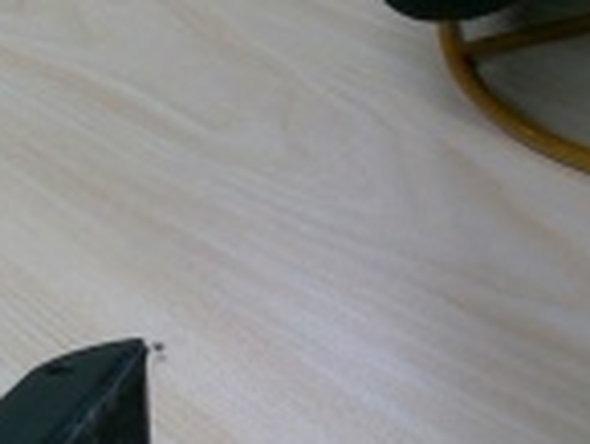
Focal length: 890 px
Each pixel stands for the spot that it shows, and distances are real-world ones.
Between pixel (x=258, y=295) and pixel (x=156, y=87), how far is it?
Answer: about 3.7 inches
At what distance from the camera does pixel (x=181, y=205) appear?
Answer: about 9.6 inches
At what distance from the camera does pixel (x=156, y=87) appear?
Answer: about 11.1 inches
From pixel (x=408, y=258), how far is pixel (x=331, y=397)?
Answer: about 1.6 inches
